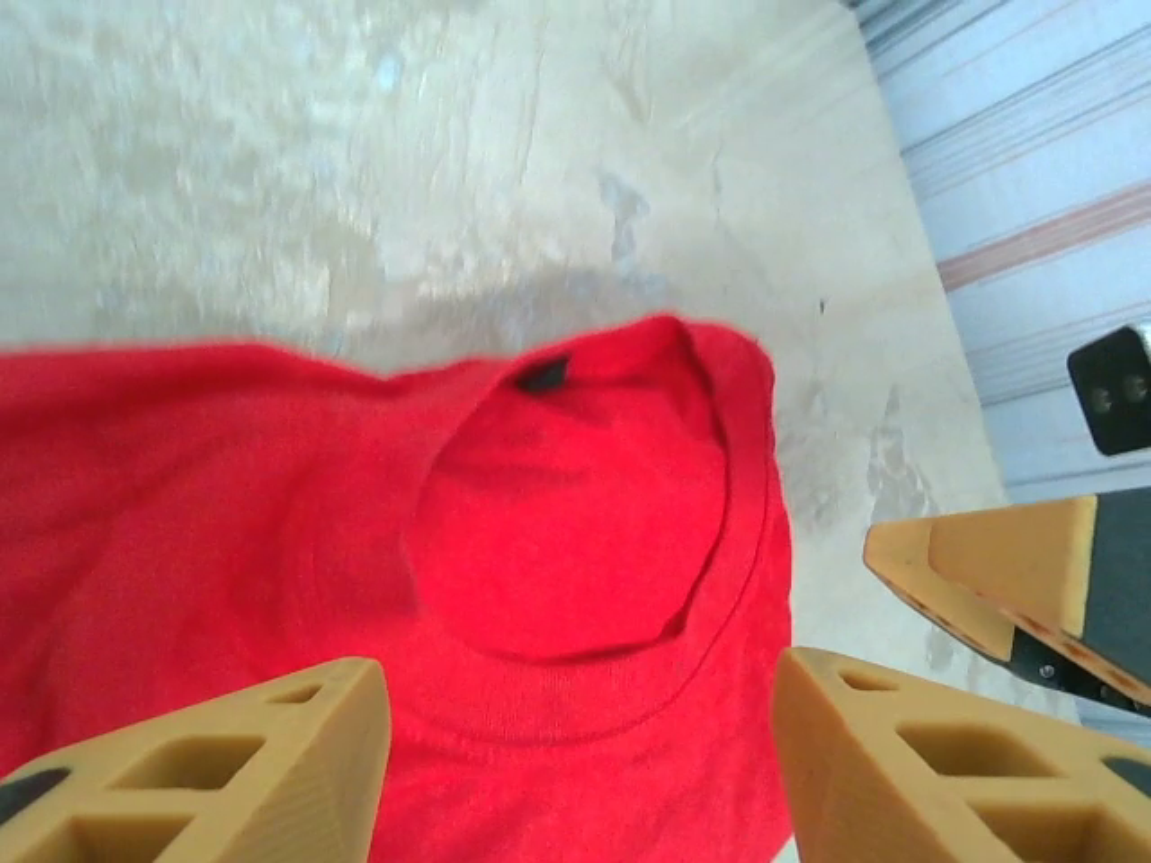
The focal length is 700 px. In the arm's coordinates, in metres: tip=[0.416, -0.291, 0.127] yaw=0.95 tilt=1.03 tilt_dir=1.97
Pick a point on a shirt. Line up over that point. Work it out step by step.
Shirt: at (450, 542)
Where the gripper would land: (284, 684)
Gap right in the picture ≈ 0.043 m
Gap up in the picture ≈ 0.040 m
Picture right, in the arm's axes = (cos(yaw), sin(yaw)) = (cos(0.95), sin(0.95)) = (0.582, 0.813)
Picture up, in the arm's axes = (-sin(yaw), cos(yaw)) = (-0.813, 0.582)
Move = gap right × picture right + gap up × picture up = 0.043 × (0.582, 0.813) + 0.040 × (-0.813, 0.582) = (-0.007, 0.058) m
New position = tip + move = (0.416, -0.291) + (-0.007, 0.058) = (0.409, -0.233) m
Length of the move = √((-0.007)² + 0.058²) = 0.058 m
Already lined up (within 0.02 m)? 0.058 ≥ 0.02, so no
